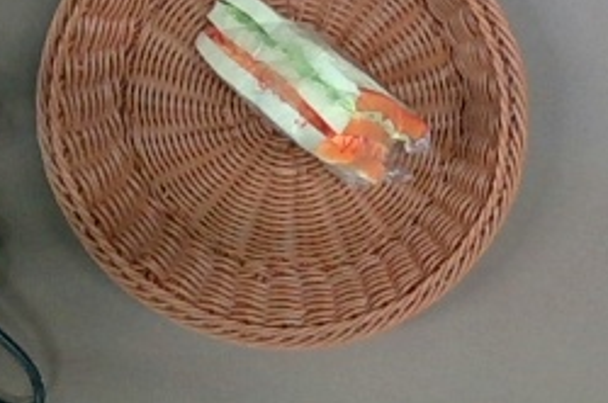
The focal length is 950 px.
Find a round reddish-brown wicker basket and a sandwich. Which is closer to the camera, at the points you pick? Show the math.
Round reddish-brown wicker basket: at (139, 173), depth ≈ 61.2 cm
Sandwich: at (314, 91), depth ≈ 52.3 cm
Depths: 52.3 < 61.2
Closer to the camera: sandwich
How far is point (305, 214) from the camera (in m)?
0.624
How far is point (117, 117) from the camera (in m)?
0.610
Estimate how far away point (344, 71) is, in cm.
52.9
